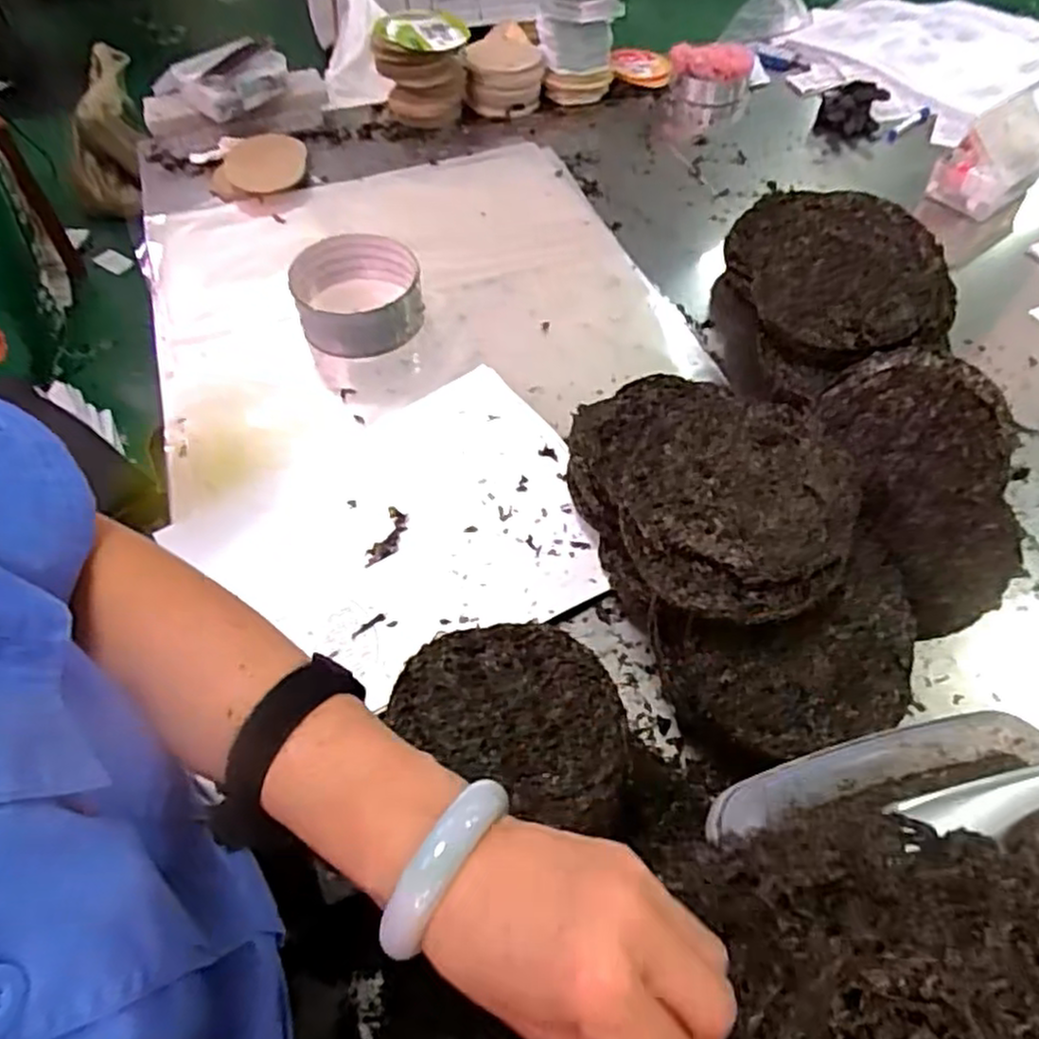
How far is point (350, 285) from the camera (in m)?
1.052
